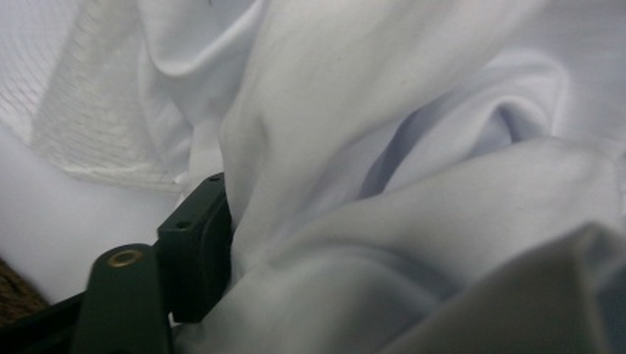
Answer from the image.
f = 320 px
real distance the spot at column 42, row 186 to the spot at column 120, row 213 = 5.3 cm
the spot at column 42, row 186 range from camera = 19.7 cm
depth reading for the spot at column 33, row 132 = 20.0 cm
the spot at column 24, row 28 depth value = 21.2 cm
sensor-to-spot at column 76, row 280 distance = 18.8 cm
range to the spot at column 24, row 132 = 20.2 cm
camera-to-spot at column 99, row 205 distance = 19.5 cm
